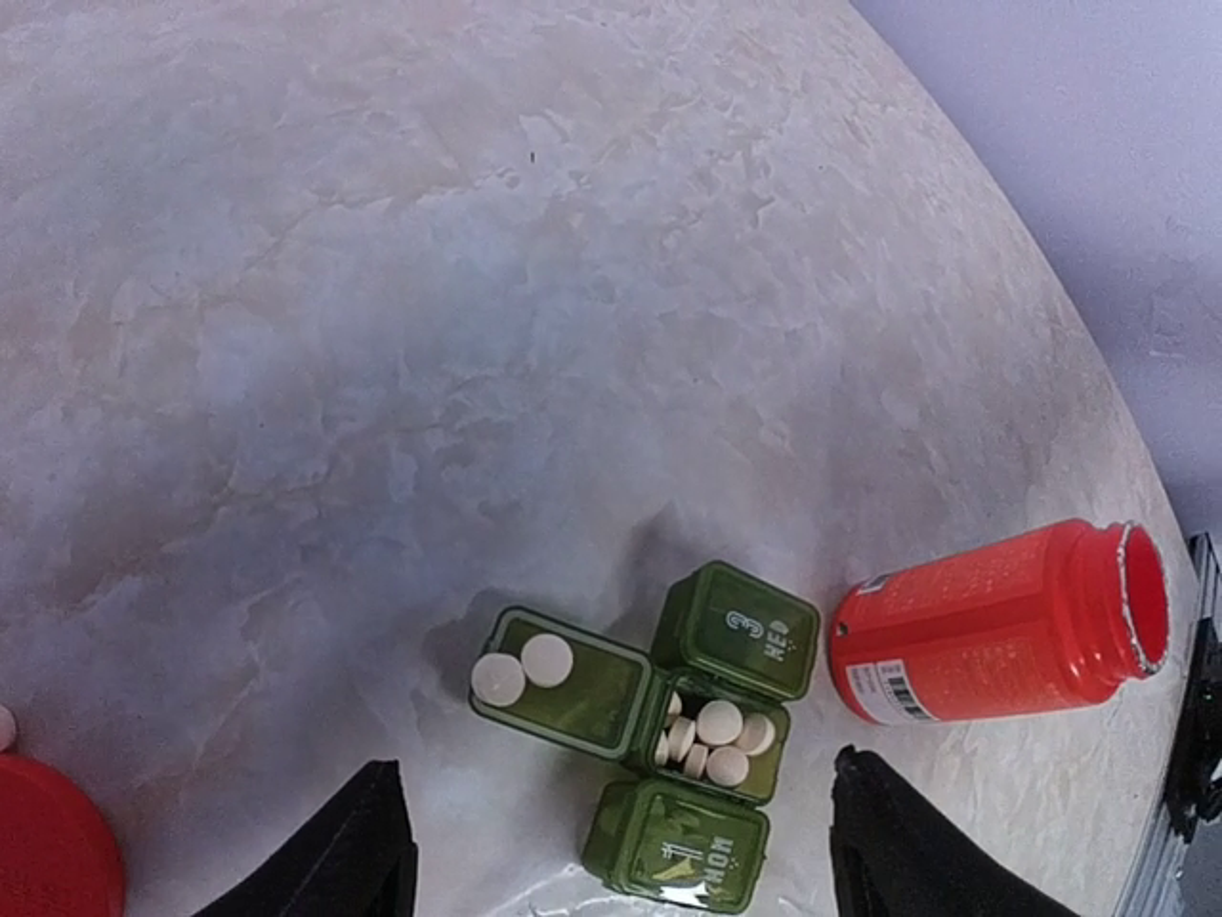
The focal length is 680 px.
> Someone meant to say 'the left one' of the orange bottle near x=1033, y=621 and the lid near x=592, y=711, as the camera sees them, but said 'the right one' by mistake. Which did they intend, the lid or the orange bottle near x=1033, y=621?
The lid.
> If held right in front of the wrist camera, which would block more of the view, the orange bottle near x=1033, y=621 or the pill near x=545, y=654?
The orange bottle.
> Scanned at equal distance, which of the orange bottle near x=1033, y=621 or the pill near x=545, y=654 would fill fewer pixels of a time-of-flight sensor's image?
The pill.
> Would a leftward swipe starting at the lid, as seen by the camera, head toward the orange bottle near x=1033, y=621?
No.
